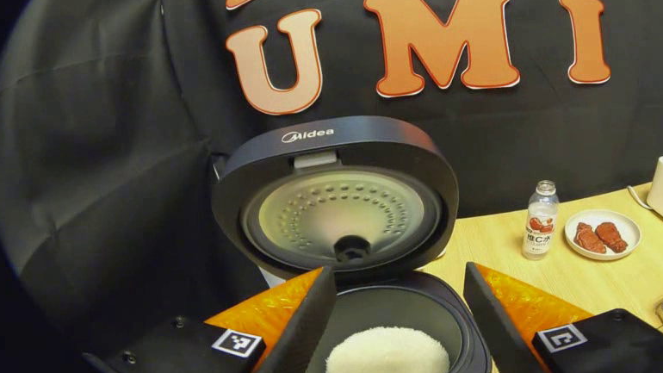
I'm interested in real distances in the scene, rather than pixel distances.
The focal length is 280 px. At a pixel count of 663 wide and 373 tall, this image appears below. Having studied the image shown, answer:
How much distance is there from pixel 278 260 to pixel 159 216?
0.558 metres

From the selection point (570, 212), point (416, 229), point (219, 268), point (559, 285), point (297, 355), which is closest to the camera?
point (297, 355)

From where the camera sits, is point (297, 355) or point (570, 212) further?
point (570, 212)

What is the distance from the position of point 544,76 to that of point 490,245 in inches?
19.08

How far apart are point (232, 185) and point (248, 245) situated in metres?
0.103

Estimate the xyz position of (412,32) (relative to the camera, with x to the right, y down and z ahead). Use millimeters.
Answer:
(165, -386, 498)

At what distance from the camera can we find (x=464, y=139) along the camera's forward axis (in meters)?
0.593

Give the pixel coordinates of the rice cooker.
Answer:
(392, 357)

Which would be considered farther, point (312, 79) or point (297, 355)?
point (312, 79)

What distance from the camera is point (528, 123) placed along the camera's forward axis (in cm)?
51.9

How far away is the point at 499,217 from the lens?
0.627 m

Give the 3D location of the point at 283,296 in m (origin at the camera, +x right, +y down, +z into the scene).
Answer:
(-0.025, 0.059, 0.120)

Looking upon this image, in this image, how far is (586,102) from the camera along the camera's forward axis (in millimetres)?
431

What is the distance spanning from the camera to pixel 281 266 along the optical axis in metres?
0.322

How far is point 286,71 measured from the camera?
0.657 m

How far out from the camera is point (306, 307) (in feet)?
0.366

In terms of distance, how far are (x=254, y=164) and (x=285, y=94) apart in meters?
0.559

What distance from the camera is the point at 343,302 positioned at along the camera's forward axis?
0.351m
